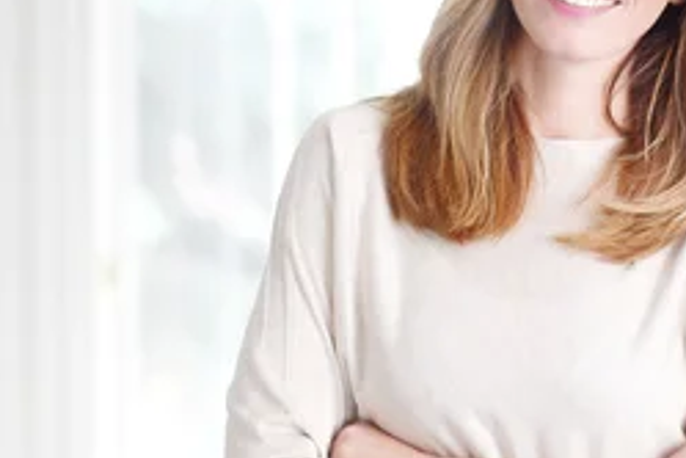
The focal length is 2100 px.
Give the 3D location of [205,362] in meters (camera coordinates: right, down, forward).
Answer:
(-0.16, 0.15, 2.42)

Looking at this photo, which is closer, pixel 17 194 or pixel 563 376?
pixel 563 376

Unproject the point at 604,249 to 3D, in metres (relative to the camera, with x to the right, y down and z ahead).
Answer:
(0.23, 0.02, 1.81)

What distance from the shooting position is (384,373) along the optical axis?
1.83 meters

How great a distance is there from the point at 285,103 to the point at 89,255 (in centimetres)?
28

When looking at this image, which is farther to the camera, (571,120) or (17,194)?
(17,194)

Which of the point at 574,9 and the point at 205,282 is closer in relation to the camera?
the point at 574,9

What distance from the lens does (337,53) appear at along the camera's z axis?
2.40m

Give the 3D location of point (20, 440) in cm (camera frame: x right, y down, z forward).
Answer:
(-36, 24, 240)

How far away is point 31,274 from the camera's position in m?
2.38

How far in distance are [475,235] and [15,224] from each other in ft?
2.40

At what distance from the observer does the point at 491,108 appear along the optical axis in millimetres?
1879

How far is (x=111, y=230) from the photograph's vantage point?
2.41 meters

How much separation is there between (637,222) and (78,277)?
805 millimetres

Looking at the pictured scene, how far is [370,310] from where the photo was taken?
183cm

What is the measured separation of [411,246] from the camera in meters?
1.83

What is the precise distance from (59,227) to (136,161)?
0.37ft

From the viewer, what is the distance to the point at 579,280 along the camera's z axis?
1817 mm

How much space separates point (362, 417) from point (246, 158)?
1.98 ft

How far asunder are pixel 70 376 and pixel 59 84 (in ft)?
1.08

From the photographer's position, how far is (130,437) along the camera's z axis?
2433mm
